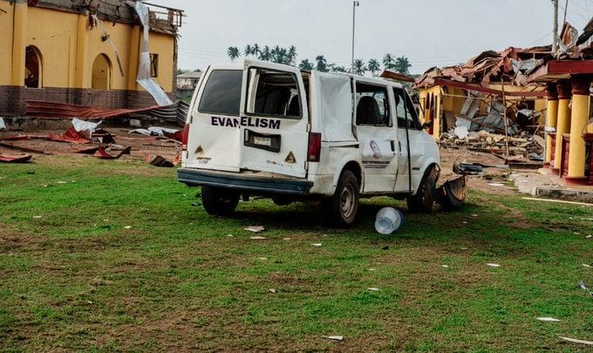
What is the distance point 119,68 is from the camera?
3712cm

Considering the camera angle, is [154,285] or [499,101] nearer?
[154,285]

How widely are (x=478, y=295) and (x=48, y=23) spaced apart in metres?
27.3

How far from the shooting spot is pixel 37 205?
1212cm

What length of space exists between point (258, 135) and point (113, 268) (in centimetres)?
339

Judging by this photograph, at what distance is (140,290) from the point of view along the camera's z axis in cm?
722

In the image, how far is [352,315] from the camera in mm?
6660

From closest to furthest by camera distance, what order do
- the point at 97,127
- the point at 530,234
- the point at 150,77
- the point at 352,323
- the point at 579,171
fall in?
1. the point at 352,323
2. the point at 530,234
3. the point at 579,171
4. the point at 97,127
5. the point at 150,77

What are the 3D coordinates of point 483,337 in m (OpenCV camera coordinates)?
(1.31, 1.13, 6.17)

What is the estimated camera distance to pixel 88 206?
1230 centimetres

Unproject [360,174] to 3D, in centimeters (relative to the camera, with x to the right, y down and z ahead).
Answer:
(86, -2, 1180)

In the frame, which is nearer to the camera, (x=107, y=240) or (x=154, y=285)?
(x=154, y=285)

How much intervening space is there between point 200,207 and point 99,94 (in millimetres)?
24222

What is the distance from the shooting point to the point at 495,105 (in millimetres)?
42750

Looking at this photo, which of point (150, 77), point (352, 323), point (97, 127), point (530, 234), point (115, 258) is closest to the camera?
point (352, 323)

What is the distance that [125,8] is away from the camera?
37031 mm

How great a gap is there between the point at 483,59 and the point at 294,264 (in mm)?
37977

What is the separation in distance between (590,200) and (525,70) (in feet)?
75.5

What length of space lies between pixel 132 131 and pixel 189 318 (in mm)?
26288

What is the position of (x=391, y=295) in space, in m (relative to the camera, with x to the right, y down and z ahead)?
(0.81, 1.01, 7.44)

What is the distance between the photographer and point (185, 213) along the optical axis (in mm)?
12164

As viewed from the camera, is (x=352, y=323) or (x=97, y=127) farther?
(x=97, y=127)

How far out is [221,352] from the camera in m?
5.61
